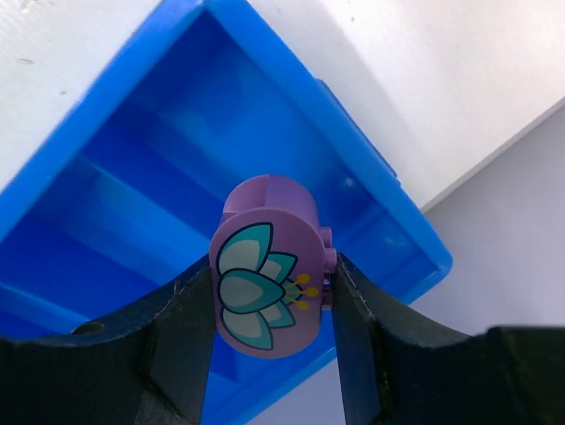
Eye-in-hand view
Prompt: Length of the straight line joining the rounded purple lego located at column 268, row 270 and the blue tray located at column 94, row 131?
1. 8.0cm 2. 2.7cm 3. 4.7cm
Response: 1. 8.0cm

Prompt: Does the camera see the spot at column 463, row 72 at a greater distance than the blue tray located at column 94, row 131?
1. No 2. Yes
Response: 2. Yes

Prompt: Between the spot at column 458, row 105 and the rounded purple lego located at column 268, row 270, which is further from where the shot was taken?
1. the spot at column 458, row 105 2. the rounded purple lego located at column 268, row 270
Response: 1. the spot at column 458, row 105

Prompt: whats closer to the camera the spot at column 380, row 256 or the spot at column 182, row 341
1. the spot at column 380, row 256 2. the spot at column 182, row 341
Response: 2. the spot at column 182, row 341

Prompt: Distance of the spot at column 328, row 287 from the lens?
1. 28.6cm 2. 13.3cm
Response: 2. 13.3cm

